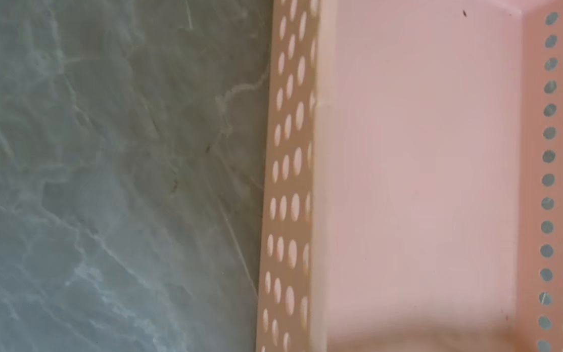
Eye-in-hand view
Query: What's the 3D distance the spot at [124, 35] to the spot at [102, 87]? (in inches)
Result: 0.9 in.
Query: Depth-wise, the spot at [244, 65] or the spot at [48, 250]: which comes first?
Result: The spot at [48, 250].
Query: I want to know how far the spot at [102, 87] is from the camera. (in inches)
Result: 5.9 in.
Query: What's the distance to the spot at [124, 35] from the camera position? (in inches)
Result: 6.1 in.
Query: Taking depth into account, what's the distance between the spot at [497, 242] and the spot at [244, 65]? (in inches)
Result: 7.8 in.
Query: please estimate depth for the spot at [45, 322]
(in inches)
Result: 5.3 in.
